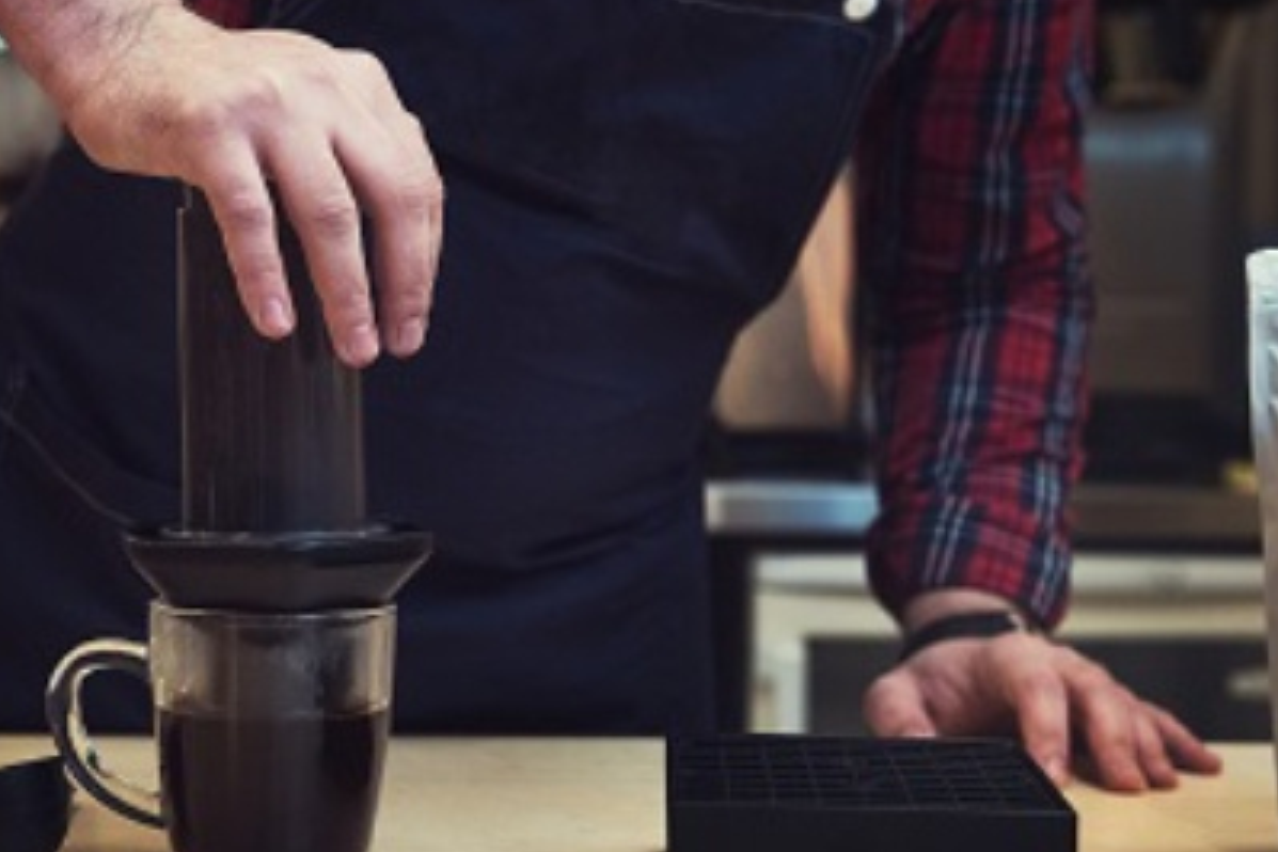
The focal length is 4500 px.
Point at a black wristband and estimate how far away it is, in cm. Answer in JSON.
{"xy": [962, 629], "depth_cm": 223.5}
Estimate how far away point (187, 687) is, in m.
1.639
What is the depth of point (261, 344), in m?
1.617
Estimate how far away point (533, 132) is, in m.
2.128
